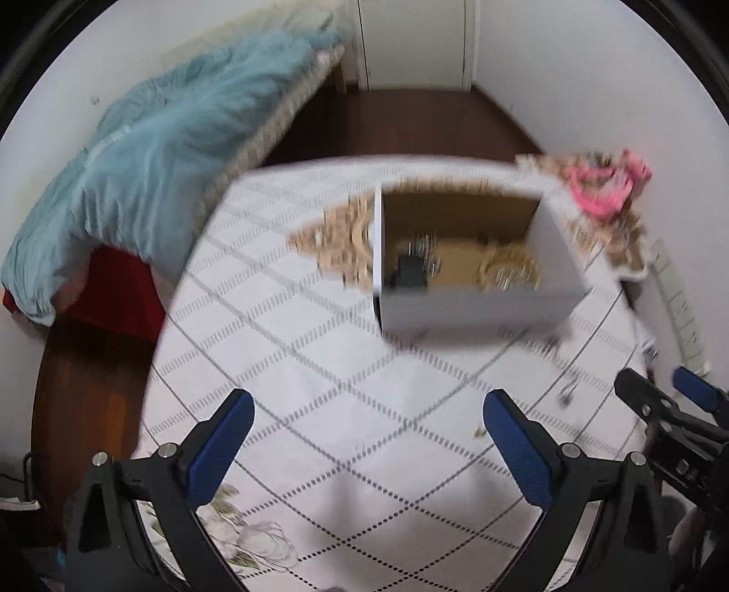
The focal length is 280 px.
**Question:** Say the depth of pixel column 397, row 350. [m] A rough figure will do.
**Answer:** It's roughly 0.24 m from the lens.

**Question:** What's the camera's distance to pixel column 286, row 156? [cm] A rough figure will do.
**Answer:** 125 cm.

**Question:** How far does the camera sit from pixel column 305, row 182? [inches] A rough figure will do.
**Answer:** Estimated at 15 in.

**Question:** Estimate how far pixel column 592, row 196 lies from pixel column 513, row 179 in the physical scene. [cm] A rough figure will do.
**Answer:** ~60 cm

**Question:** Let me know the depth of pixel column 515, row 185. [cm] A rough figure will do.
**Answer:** Maybe 34 cm.

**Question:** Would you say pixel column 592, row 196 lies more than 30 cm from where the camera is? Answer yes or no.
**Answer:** yes

